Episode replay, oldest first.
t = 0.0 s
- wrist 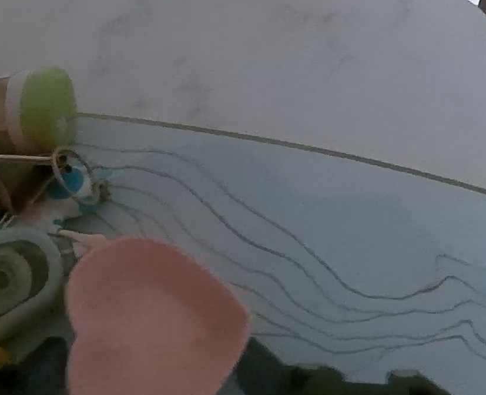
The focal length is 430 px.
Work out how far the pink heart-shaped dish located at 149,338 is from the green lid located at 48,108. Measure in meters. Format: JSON {"answer_m": 0.120}
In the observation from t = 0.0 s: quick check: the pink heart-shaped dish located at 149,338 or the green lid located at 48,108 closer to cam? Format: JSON {"answer": "pink heart-shaped dish"}
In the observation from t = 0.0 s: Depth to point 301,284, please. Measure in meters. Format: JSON {"answer_m": 0.183}
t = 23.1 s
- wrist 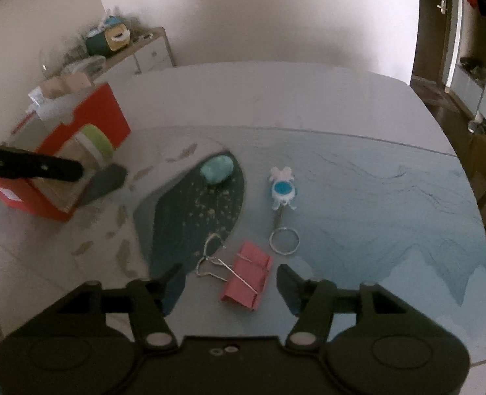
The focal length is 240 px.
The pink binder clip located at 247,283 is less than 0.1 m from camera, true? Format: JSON {"answer": false}
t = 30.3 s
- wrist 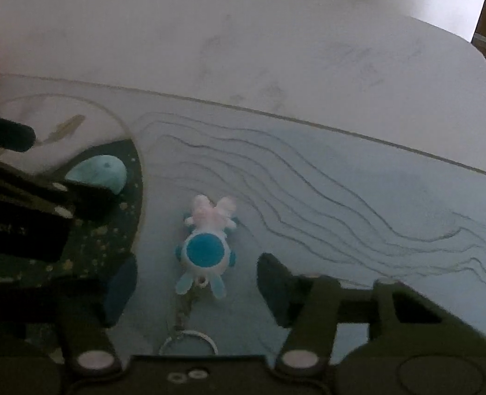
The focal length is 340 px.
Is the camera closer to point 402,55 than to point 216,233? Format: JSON {"answer": false}
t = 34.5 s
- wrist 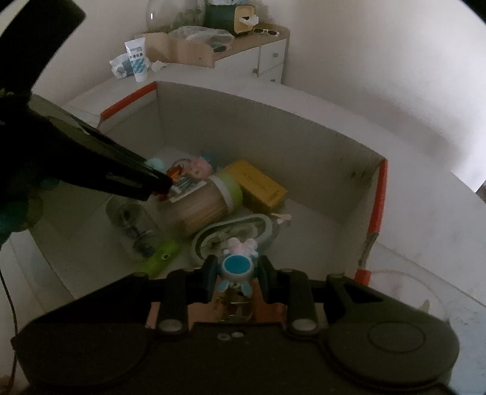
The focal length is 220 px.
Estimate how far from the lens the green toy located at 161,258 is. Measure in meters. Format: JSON {"answer_m": 0.212}
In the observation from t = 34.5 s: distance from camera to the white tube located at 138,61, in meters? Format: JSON {"answer_m": 0.445}
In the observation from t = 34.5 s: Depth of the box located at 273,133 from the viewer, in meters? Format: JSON {"answer_m": 0.219}
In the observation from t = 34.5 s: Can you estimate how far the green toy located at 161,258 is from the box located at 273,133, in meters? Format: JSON {"answer_m": 0.168}
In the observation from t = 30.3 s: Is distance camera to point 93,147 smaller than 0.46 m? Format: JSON {"answer": true}
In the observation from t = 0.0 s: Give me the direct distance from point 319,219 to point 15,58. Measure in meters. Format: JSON {"answer_m": 0.233}
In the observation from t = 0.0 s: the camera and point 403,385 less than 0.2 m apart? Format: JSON {"answer": true}
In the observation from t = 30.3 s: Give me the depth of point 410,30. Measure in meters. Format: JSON {"answer_m": 0.366}
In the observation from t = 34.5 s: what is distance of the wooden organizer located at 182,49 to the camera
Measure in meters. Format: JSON {"answer_m": 0.528}
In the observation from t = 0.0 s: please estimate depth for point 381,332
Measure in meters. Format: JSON {"answer_m": 0.173}
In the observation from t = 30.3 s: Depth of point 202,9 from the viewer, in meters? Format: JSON {"answer_m": 0.368}
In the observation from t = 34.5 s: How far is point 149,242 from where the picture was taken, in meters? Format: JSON {"answer_m": 0.221}
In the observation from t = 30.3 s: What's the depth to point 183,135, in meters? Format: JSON {"answer_m": 0.240}
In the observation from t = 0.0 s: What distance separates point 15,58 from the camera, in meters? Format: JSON {"answer_m": 0.271}
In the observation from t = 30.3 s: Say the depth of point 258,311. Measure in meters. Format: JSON {"answer_m": 0.169}
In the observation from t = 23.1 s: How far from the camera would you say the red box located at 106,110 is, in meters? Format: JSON {"answer_m": 0.336}
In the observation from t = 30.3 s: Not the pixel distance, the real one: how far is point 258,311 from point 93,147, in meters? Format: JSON {"answer_m": 0.160}
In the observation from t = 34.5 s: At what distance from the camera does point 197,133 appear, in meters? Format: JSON {"answer_m": 0.276}
